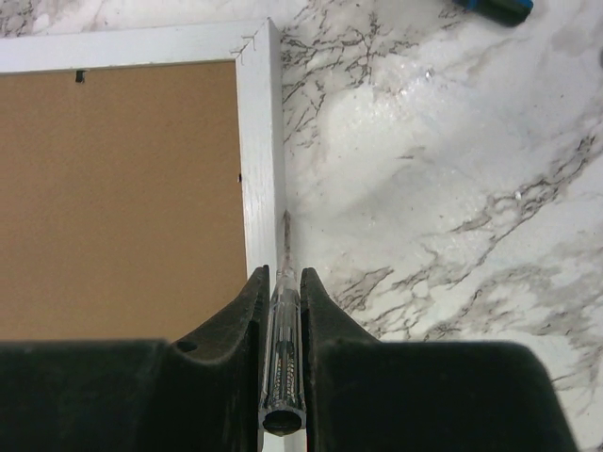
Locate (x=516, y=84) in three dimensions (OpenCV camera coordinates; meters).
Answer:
(0.109, -0.074, 0.188)

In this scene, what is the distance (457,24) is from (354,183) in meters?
0.10

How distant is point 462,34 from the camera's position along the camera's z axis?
0.614ft

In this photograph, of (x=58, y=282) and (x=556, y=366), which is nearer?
(x=556, y=366)

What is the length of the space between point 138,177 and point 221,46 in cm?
9.0

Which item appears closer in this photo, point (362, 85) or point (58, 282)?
point (362, 85)

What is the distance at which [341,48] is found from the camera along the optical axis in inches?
7.76

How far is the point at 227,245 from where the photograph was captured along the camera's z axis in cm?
21.9

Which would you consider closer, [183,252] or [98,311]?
[183,252]

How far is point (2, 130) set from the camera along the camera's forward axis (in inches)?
8.90

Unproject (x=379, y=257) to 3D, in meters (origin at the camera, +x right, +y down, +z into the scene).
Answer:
(0.044, 0.017, 0.217)

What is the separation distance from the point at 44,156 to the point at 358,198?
19.5 cm

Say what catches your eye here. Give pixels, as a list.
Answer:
- blue handle [496, 8]
- clear-handled screwdriver [283, 325]

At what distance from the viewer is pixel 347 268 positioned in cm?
22.1

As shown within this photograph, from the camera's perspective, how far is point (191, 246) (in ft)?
0.73

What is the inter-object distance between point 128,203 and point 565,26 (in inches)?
10.03

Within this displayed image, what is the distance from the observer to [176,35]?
0.20 metres

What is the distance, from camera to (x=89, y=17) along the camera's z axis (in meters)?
0.21
